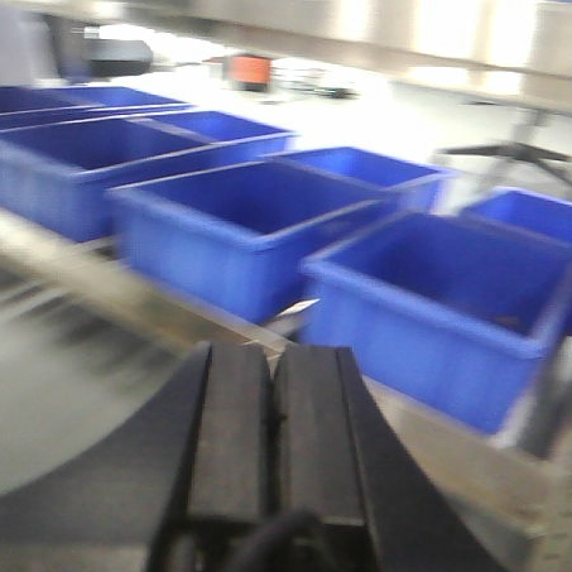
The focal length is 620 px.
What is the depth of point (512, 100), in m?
0.628
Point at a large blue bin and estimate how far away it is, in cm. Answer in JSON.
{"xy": [452, 331], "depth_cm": 82.8}
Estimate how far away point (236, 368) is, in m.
0.110
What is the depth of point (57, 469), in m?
0.077
